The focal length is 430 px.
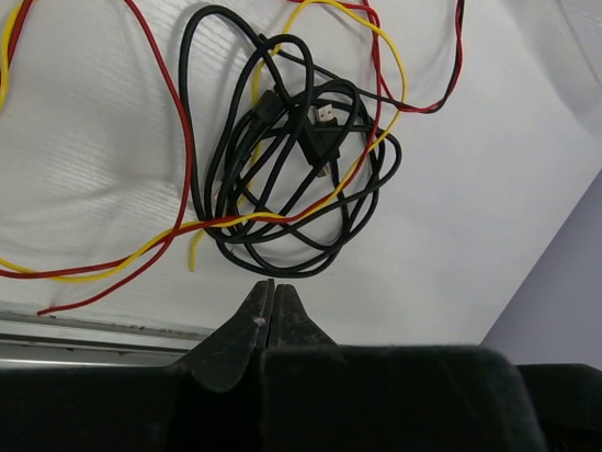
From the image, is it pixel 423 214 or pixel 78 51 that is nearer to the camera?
pixel 78 51

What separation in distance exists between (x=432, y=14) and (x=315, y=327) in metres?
0.325

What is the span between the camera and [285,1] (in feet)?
0.901

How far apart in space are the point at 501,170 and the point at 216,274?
1.159 ft

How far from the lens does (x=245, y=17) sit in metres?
0.265

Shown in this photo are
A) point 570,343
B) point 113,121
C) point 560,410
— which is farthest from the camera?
point 570,343

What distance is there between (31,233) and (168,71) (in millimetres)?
126

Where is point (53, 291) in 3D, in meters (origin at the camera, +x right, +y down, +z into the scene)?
(-0.162, 0.043, 0.274)

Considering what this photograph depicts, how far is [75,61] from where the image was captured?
227 millimetres

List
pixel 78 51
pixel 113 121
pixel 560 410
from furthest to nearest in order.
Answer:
pixel 113 121 > pixel 78 51 > pixel 560 410

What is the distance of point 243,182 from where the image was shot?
11.89 inches

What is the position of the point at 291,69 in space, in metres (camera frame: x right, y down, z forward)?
(-0.007, -0.107, 0.297)

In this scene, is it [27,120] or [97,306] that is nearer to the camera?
[27,120]

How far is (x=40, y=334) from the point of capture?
284 millimetres

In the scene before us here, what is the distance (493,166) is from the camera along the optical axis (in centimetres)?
48.7

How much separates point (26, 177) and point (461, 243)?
45.3 centimetres

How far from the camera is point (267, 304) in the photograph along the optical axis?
0.115 m

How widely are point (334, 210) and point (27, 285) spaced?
0.783 ft

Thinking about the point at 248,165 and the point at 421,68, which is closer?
the point at 248,165

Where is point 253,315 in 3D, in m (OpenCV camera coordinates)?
(-0.012, 0.022, 0.106)

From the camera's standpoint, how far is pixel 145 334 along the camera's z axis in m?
0.331

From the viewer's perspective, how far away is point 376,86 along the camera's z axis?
0.342 m

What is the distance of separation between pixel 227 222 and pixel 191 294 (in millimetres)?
89
